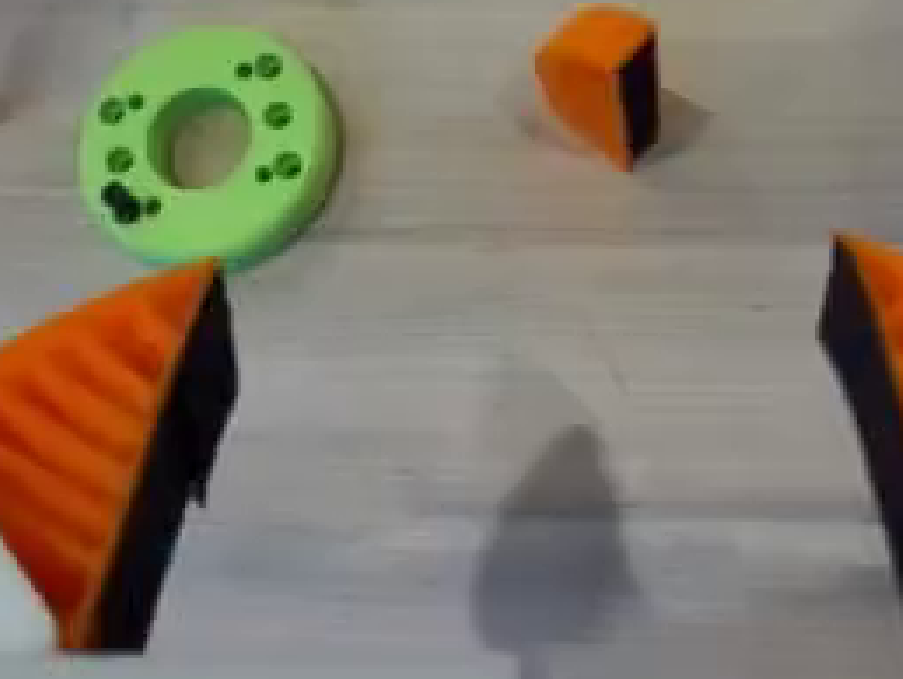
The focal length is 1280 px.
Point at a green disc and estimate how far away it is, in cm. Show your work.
Pixel: (201, 68)
Endpoints: (78, 148), (337, 148)
Span in the image = 337 - 78 = 259 px
Actual span: about 9.2 cm
Distance from the camera = focal length * actual span / span in the image = 1280 * 9.2 / 259 = 45.5 cm
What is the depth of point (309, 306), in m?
0.443
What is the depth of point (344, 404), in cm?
43.0
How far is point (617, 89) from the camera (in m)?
0.372
